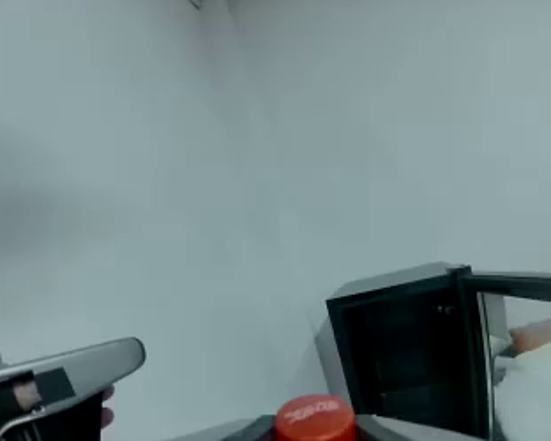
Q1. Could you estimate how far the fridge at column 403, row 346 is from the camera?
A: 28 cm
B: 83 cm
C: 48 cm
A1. B: 83 cm

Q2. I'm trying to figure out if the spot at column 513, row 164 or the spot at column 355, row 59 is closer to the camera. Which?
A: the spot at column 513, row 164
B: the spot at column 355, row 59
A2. A: the spot at column 513, row 164

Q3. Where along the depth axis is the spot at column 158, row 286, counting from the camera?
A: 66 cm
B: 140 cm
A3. A: 66 cm

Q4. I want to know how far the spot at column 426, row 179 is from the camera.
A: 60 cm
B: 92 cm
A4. B: 92 cm

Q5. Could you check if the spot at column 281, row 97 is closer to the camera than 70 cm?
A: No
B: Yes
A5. A: No

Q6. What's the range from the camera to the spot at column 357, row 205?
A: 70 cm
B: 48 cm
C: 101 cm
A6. C: 101 cm

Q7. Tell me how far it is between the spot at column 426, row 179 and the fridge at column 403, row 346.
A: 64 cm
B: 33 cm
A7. A: 64 cm

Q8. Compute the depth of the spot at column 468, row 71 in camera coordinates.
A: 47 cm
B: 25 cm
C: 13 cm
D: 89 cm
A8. D: 89 cm

